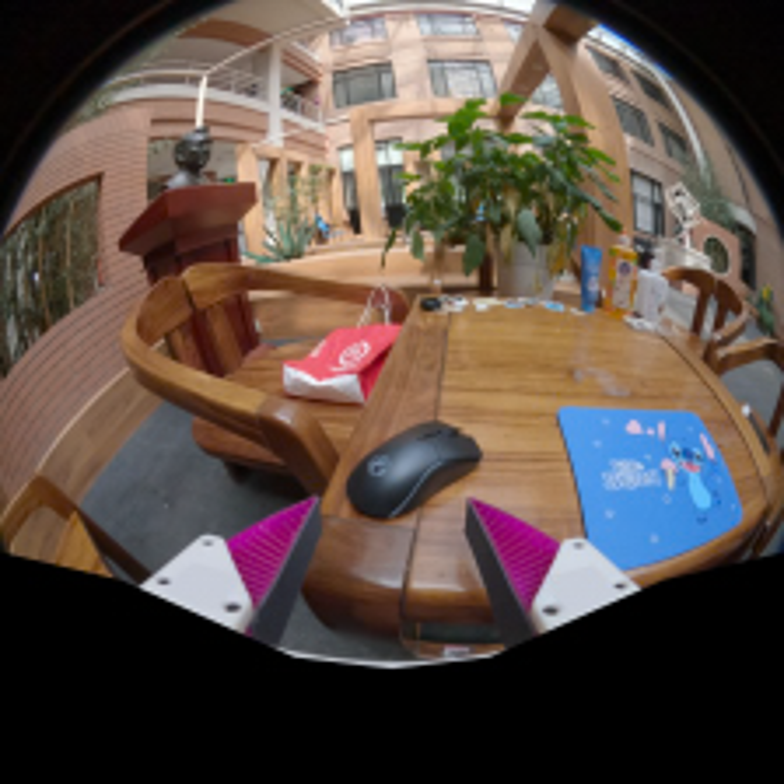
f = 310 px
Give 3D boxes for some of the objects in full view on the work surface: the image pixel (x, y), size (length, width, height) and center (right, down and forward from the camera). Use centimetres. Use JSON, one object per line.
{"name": "black computer mouse", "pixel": [397, 477], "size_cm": [11.1, 5.2, 3.4], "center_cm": [1.9, 6.5, 24.8]}

